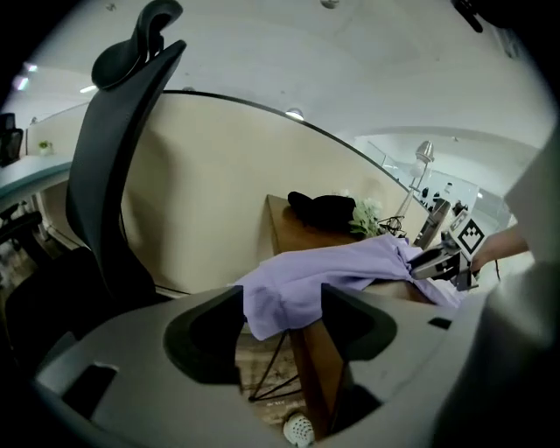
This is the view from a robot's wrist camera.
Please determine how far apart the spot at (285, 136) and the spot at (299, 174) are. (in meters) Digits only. 0.129
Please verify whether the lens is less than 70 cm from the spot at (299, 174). yes
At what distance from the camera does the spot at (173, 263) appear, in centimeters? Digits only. 46.9
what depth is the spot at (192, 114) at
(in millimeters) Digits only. 282
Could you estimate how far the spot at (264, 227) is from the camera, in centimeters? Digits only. 48.3
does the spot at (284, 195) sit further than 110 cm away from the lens no
